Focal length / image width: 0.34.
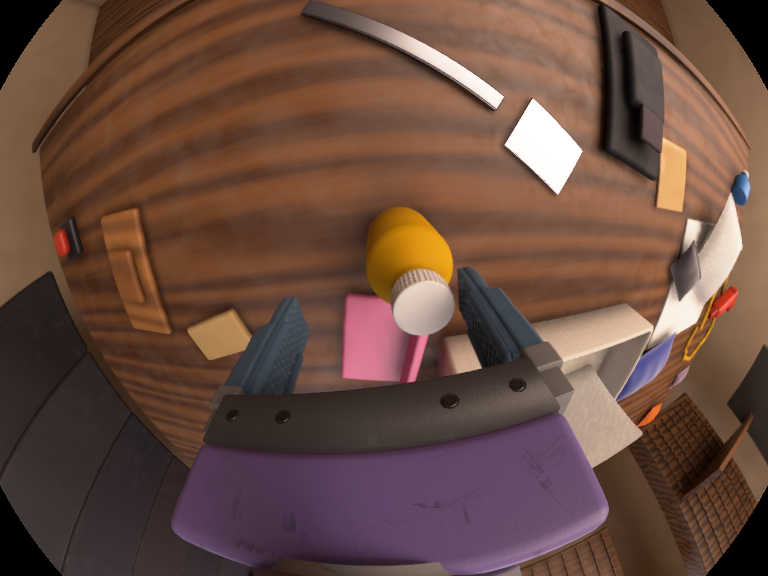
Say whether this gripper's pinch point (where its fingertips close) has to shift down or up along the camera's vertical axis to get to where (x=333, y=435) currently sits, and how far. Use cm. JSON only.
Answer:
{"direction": "down", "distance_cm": 2.6}

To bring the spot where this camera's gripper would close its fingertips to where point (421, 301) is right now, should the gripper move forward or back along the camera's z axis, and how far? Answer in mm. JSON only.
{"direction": "back", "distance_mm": 21}

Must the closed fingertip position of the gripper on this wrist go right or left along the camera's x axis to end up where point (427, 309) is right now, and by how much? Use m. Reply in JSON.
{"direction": "right", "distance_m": 0.026}

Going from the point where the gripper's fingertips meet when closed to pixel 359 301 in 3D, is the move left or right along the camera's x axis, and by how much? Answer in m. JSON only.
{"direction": "left", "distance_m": 0.023}

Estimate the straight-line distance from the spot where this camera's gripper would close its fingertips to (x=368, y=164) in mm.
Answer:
145

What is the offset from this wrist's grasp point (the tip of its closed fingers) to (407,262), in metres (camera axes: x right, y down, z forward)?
(0.017, -0.024, 0.002)

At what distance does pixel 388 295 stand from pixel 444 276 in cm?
3.9

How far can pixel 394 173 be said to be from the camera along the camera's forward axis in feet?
0.756

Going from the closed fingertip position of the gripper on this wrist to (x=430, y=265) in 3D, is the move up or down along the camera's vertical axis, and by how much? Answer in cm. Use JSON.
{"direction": "up", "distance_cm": 2.2}

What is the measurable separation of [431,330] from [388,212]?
4.98 inches

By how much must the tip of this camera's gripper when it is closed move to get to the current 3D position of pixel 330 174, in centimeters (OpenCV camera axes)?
(-4.8, -11.7, 7.5)

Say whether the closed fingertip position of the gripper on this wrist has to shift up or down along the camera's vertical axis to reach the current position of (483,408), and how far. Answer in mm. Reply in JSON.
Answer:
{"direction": "down", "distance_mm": 19}

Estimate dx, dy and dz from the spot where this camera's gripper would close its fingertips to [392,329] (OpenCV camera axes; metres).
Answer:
(0.013, 0.039, 0.145)

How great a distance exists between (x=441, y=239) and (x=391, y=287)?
0.178 ft

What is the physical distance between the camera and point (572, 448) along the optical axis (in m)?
0.036

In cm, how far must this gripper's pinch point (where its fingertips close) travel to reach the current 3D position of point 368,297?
12.8

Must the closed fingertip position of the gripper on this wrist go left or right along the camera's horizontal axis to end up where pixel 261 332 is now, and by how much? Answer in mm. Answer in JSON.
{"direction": "left", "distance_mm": 57}

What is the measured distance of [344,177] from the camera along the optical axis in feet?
0.754

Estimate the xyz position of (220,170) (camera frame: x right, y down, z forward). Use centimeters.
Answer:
(-17.0, -12.2, 21.5)

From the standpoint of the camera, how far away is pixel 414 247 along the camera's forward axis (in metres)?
0.160
